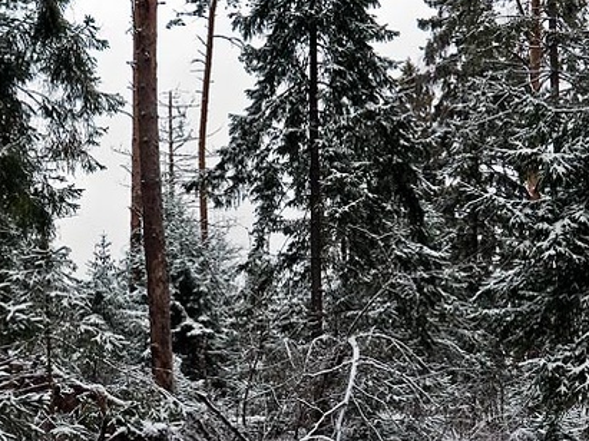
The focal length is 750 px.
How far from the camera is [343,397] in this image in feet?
29.5

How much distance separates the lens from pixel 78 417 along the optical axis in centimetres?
913

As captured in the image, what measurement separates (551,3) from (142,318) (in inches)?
425

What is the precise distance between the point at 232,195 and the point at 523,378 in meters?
7.28

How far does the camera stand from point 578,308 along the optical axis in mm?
8478

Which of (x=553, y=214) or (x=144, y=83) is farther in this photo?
(x=144, y=83)

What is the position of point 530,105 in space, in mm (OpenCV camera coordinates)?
(2891, -1382, 9250)

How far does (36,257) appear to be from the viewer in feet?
35.8

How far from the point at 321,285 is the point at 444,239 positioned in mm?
4117

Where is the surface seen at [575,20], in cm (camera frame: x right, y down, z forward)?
(509, -357, 1386)

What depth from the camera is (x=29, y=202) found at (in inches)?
419

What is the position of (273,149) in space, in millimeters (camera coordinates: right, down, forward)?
(-376, -1235, 13646)

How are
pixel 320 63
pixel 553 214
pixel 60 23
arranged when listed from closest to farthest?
pixel 553 214
pixel 60 23
pixel 320 63

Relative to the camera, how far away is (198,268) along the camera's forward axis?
19465 millimetres

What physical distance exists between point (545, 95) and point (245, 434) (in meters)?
5.97

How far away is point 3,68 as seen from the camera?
10.7 m

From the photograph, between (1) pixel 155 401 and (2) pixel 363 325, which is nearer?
(1) pixel 155 401

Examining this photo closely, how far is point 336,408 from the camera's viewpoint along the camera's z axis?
866cm

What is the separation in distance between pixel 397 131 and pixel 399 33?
116 inches

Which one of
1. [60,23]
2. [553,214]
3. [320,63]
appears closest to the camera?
[553,214]

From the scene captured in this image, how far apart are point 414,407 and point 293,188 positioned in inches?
208

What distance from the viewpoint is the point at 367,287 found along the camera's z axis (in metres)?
13.4

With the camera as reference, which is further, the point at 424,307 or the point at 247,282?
the point at 247,282
